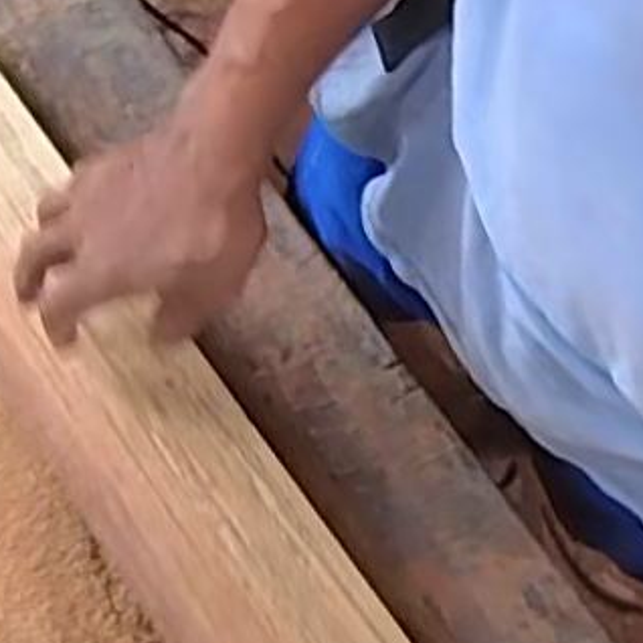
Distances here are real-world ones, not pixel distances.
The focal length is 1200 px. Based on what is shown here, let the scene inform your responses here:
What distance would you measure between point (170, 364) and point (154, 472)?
0.063 meters

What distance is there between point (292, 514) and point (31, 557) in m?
0.187

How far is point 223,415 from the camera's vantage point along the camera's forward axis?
0.687 m

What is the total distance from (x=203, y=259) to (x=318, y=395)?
20.4 centimetres

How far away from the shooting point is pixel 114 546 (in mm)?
662

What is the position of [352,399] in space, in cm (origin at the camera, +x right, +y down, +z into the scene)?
(1.9, 4.8, 74.9)

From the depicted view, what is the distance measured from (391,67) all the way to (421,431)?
250 mm

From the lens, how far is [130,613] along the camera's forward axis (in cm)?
74.2

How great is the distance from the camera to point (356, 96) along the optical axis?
1.954 feet

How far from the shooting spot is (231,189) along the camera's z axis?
0.551 m

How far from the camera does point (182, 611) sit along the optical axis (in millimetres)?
654

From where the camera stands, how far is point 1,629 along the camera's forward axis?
0.730 meters

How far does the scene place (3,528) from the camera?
2.496 ft

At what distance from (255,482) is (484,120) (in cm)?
30.7

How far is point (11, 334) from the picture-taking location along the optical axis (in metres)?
0.695

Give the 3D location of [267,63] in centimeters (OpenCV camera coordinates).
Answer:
(-2.3, -11.1, 51.5)

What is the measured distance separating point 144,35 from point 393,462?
1.066 feet

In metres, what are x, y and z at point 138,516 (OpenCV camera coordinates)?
(-0.102, 0.109, 0.663)
